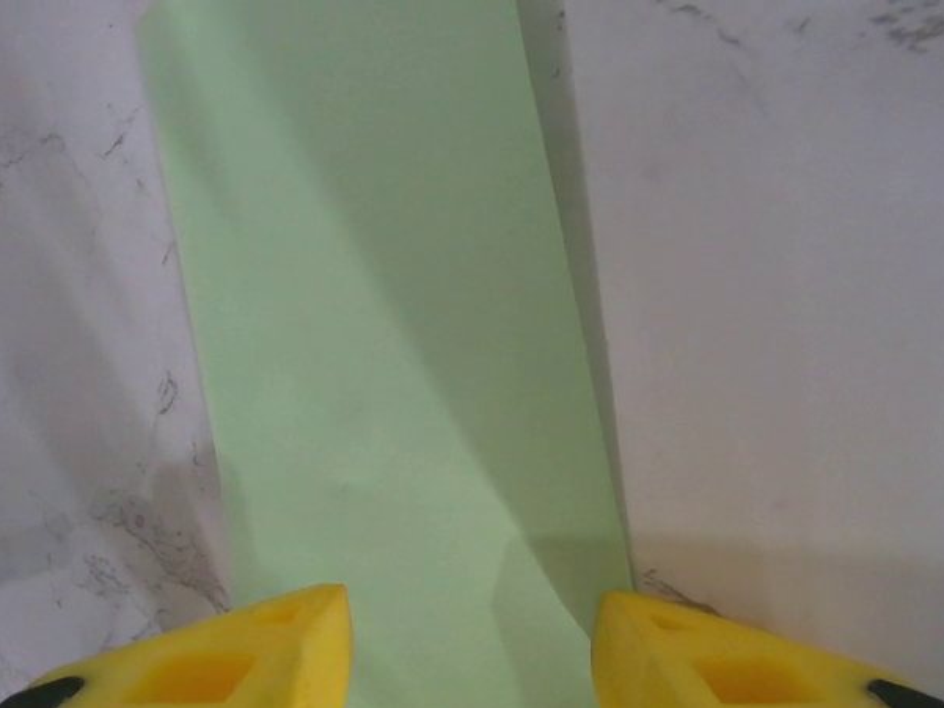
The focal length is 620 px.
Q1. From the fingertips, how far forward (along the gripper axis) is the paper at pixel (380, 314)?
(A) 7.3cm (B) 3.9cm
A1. B

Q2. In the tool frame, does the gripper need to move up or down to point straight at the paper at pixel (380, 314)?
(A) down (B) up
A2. B

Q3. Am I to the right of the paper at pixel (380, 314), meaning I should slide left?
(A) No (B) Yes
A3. B

